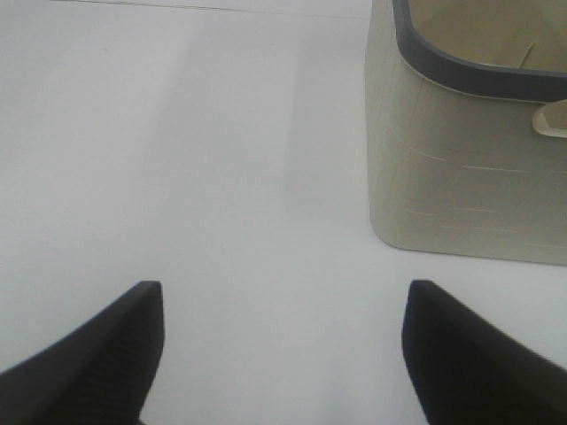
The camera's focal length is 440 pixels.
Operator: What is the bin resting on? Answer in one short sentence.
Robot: The bin is resting on a white surface.
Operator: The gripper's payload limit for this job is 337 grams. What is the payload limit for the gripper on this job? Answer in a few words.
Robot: 337 grams
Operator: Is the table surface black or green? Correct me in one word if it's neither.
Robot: White
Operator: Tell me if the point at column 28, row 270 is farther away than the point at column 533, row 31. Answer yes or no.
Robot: no
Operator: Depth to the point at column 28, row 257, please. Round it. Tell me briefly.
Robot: 40 centimeters, roughly.
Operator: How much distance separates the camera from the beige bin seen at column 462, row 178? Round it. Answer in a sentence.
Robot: I'd estimate 32 centimeters.
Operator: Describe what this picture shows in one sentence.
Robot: A beige bin with a dark rim stands at the upper right of a mostly bare white surface, with two dark gripper fingertips at the bottom edge.
